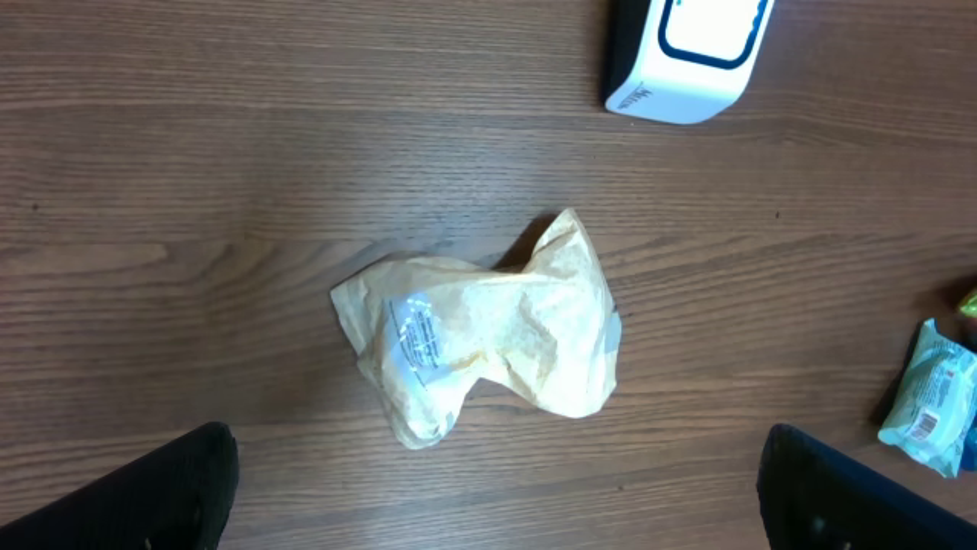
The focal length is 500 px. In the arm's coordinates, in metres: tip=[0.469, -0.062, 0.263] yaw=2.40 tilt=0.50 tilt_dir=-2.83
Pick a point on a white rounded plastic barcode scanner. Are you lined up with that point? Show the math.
White rounded plastic barcode scanner: at (687, 40)
Going straight down, the gripper lands at: (396, 319)
Gap right in the image ≈ 0.186 m
Gap up in the image ≈ 0.182 m
Image right, in the arm's axes = (cos(yaw), sin(yaw)) = (cos(2.40), sin(2.40)) = (-0.737, 0.675)
Image up, in the arm's axes = (-sin(yaw), cos(yaw)) = (-0.675, -0.737)
Move = gap right × image right + gap up × image up = 0.186 × (-0.737, 0.675) + 0.182 × (-0.675, -0.737) = (-0.260, -0.009) m
Target = tip + move = (0.469, -0.062) + (-0.260, -0.009) = (0.209, -0.071) m
Length of the move = √((-0.260)² + (-0.009)²) = 0.260 m
Lined up (within 0.02 m)? 0.260 ≥ 0.02, so no
